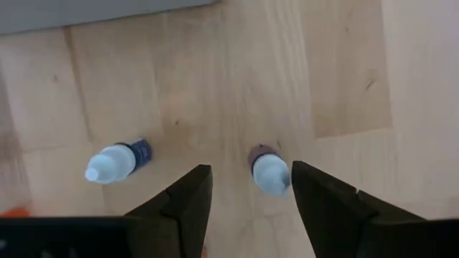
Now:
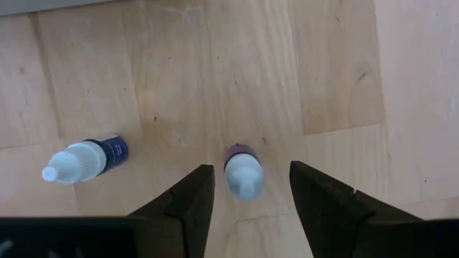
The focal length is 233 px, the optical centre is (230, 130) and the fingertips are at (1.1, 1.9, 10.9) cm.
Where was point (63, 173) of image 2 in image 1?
[103, 174]
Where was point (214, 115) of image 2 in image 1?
[231, 119]
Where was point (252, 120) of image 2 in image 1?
[266, 124]
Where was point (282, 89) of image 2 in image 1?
[294, 95]
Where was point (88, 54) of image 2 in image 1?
[116, 62]
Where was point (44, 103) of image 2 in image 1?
[75, 109]
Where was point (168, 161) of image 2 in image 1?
[189, 162]
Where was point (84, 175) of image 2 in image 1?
[118, 176]
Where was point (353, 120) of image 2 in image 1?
[362, 124]
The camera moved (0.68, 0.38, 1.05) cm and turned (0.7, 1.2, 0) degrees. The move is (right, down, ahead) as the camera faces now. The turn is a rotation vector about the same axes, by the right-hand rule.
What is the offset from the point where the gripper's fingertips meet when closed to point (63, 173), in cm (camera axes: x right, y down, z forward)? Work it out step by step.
Match in image 1: (103, 174)
Lens distortion: small
Corrected for the turn = (103, 174) rotated by (-0.7, -1.2, 0) degrees = (96, 177)
Disparity in x = 96 - 63 = 33 px
Pixels from centre = 96 - 230 = -134 px
Depth = (focal length * move right - pixels from centre * move ahead) / disparity = (233 * 0.68 - (-134) * 1.05) / 33 = (158.44 - (-140.7)) / 33 = 299.14 / 33 = 9.1 cm
Right of the camera = (x - centre x) * depth / focal length = (63 - 230) * 9.1 / 233 = -6.5 cm
Down from the camera = (y - centre y) * depth / focal length = (173 - 130) * 9.1 / 233 = 1.7 cm
From the fingertips = (right, down, depth) - fingertips = (-6.5, 1.7, 9.1) - (1.1, 1.9, 10.9) = (-7.6, -0.2, -1.8) cm
Between the fingers? no
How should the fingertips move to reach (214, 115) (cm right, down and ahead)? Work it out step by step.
Match in image 1: (231, 119)
Lens distortion: small
Corrected for the turn = (231, 119) rotated by (-0.7, -1.2, 0) degrees = (226, 122)
Disparity in x = 226 - 214 = 12 px
Pixels from centre = 226 - 230 = -4 px
Depth = (focal length * move right - pixels from centre * move ahead) / disparity = (233 * 0.68 - (-4) * 1.05) / 12 = (158.44 - (-4.2)) / 12 = 162.64 / 12 = 13.6 cm
Right of the camera = (x - centre x) * depth / focal length = (214 - 230) * 13.6 / 233 = -0.9 cm
Down from the camera = (y - centre y) * depth / focal length = (115 - 130) * 13.6 / 233 = -0.9 cm
From the fingertips = (right, down, depth) - fingertips = (-0.9, -0.9, 13.6) - (1.1, 1.9, 10.9) = (-2.0, -2.8, 2.7) cm
Between the fingers? no
